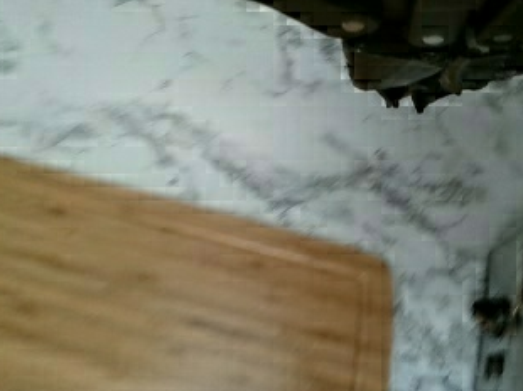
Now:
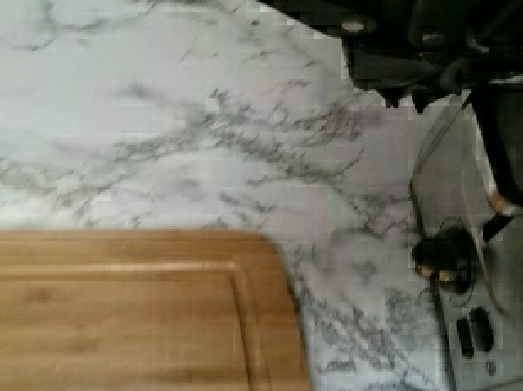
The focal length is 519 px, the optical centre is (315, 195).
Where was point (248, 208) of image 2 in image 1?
[379, 238]
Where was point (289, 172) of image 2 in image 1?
[411, 220]
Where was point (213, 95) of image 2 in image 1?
[374, 153]
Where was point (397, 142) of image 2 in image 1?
[491, 217]
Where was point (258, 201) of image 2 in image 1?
[387, 235]
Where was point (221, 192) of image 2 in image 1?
[365, 223]
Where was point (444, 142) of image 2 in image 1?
[515, 245]
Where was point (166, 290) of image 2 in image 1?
[322, 280]
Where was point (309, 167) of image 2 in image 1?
[425, 220]
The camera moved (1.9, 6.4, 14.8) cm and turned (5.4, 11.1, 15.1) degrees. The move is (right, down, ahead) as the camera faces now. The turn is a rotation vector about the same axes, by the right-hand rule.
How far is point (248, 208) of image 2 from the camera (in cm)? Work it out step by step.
Match in image 1: (379, 238)
Lens distortion: small
With the camera's turn undone = (379, 238) rotated by (-5.4, -11.1, -15.1) degrees = (295, 282)
Disparity in y = 282 - 208 = 74 px
Pixels from centre = 282 - 195 = 87 px
Depth = (focal length · move down - pixels from centre · move ahead) / disparity = (519 · 6.4 - 87 · 14.8) / 74 = (3321.6 - 1287.6) / 74 = 2034 / 74 = 27.5 cm
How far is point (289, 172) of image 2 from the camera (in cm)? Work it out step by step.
Match in image 1: (411, 220)
Lens distortion: small
With the camera's turn undone = (411, 220) rotated by (-5.4, -11.1, -15.1) degrees = (320, 256)
Disparity in y = 256 - 172 = 84 px
Pixels from centre = 256 - 195 = 61 px
Depth = (focal length · move down - pixels from centre · move ahead) / disparity = (519 · 6.4 - 61 · 14.8) / 84 = (3321.6 - 902.8) / 84 = 2418.8 / 84 = 28.8 cm
